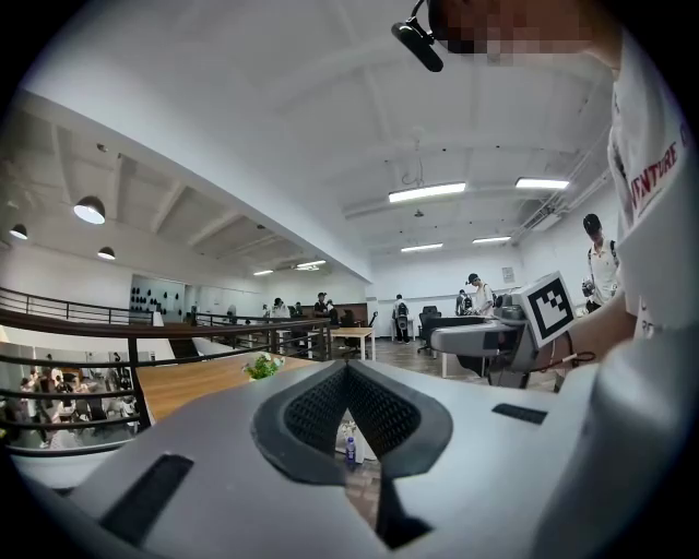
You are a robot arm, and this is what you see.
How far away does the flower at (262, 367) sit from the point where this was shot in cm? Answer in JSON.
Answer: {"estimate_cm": 60}
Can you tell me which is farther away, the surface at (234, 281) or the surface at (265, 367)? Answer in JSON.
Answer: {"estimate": "surface at (234, 281)"}
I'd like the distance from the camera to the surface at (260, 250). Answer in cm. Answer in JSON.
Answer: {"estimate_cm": 542}
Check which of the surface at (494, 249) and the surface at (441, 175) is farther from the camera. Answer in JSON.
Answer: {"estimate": "surface at (494, 249)"}
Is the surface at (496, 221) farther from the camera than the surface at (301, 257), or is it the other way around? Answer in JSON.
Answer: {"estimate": "surface at (301, 257)"}
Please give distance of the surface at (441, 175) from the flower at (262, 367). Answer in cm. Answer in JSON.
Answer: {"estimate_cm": 387}
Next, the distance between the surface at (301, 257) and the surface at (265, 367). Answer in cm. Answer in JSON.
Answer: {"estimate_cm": 587}
